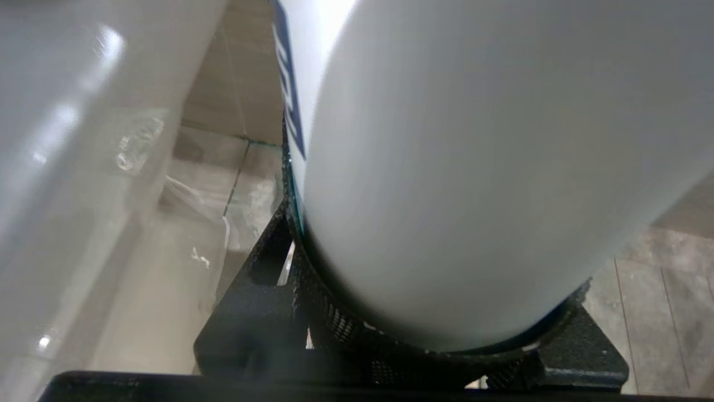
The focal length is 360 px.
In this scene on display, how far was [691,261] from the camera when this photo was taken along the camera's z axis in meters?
0.576

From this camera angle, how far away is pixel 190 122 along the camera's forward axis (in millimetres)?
608

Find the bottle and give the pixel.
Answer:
[457,168]

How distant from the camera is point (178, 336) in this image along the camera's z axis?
45.6 centimetres

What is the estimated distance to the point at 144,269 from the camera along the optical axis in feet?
1.587

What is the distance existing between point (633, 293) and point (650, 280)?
0.143ft

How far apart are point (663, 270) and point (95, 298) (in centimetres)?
82.2

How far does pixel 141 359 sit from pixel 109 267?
12.5 centimetres

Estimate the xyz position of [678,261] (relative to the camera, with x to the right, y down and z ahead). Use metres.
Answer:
(0.518, 0.098, 0.572)

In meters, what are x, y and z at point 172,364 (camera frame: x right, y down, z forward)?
(-0.229, 0.202, 0.441)

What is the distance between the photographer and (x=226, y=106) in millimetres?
575

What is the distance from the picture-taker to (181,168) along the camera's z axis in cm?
57.2

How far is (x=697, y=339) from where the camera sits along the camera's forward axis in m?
0.518

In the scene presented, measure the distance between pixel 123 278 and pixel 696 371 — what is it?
793mm

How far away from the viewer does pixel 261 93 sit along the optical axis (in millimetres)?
558
